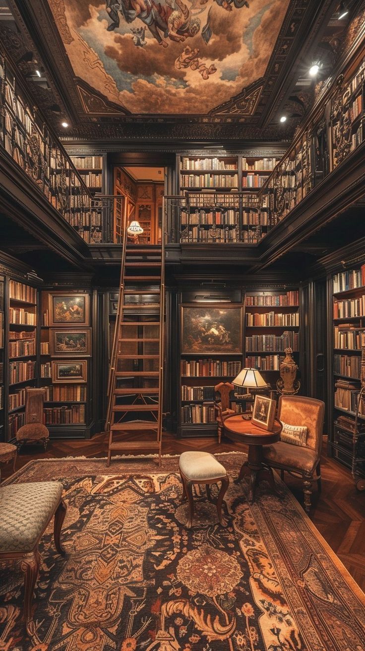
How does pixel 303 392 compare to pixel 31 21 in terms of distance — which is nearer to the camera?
pixel 31 21

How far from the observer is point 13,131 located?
2779 mm

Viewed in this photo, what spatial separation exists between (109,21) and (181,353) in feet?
14.6

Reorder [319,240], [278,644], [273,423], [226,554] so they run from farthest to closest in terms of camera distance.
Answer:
[319,240]
[273,423]
[226,554]
[278,644]

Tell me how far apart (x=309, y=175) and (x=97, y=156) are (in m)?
3.87

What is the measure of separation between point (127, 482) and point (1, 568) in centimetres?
128

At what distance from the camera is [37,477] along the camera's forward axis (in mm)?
3150

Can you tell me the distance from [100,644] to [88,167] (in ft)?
20.0

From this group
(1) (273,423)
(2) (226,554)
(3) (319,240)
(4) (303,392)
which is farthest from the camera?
(4) (303,392)

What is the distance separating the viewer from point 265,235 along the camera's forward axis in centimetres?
391

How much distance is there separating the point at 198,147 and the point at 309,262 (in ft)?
9.79

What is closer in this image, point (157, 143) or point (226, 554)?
point (226, 554)

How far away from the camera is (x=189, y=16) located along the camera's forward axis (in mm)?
3271

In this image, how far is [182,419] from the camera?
4629 millimetres

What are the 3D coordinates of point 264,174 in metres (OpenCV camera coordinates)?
(1.52, -2.82, 5.14)

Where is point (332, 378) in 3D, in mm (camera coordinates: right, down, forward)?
(2050, 727, 3777)

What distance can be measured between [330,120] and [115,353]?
11.7 ft

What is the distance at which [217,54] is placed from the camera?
12.1 feet

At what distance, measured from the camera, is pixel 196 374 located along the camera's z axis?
187 inches

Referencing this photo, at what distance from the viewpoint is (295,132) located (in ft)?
16.2

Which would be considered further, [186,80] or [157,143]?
[157,143]

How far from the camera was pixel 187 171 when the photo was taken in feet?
16.6

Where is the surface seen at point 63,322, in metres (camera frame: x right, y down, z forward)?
(-2.03, -0.05, 4.70)
